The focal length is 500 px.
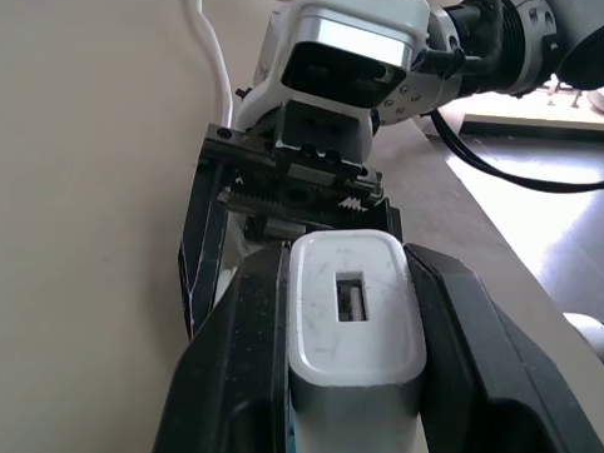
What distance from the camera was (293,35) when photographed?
0.160 metres

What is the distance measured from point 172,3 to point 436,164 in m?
0.361

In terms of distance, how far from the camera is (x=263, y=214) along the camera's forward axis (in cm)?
20.5

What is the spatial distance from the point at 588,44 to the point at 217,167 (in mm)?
226

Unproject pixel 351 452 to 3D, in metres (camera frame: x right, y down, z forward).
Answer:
(0.008, 0.038, 0.083)

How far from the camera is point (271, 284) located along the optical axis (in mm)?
82

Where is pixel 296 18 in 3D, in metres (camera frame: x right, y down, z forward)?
(-0.002, -0.068, 0.159)

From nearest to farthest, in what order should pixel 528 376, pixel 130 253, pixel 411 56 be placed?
pixel 528 376
pixel 411 56
pixel 130 253

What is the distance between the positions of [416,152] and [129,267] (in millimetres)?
211

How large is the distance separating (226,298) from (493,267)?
0.211m

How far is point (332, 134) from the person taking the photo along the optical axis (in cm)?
19.3

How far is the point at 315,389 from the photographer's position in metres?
0.074

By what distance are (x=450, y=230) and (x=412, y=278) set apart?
201mm

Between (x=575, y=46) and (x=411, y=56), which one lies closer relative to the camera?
(x=411, y=56)

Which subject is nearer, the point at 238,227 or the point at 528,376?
the point at 528,376

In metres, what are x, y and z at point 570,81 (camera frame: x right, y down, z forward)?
(0.166, -0.090, 0.304)

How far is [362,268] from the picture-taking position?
0.089 metres

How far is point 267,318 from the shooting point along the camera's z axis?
0.242ft

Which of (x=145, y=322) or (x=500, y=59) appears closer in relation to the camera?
(x=145, y=322)

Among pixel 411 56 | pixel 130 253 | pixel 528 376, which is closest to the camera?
pixel 528 376

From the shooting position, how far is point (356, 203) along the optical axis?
0.682 ft

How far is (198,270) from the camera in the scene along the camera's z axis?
16.9 centimetres
